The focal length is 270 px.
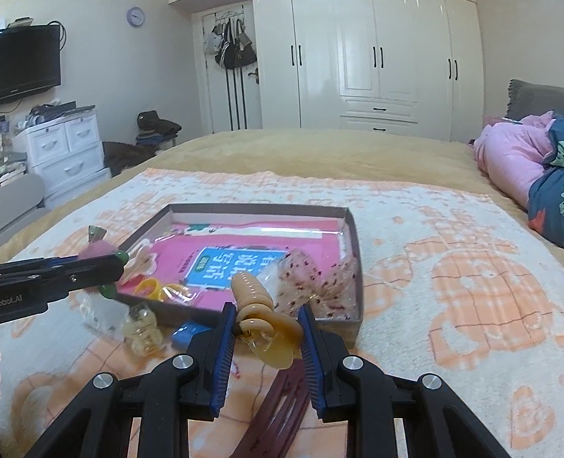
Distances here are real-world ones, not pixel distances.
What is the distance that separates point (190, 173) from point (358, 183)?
47.1cm

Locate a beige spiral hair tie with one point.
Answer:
(252, 295)

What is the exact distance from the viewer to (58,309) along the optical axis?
243mm

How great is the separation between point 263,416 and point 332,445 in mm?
55

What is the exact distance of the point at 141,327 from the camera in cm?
19.8

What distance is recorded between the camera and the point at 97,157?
1377 mm

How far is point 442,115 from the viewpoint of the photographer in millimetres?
2149

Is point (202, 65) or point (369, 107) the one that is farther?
point (202, 65)

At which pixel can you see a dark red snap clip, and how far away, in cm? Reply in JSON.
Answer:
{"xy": [269, 429], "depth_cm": 14.3}

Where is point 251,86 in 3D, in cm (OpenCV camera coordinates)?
(-34.0, -173.7, 289.9)

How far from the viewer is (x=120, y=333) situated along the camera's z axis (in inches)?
8.55

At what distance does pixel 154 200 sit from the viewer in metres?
0.558

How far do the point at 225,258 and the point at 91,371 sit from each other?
218mm

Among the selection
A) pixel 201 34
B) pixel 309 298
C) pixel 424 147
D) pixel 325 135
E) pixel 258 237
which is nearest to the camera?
pixel 309 298

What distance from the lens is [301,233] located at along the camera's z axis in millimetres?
400

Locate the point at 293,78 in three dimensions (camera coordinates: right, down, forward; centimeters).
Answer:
(13.4, -150.2, 236.9)

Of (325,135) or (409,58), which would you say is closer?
(325,135)

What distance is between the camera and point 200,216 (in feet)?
1.428

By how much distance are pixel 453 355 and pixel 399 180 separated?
53.4 cm
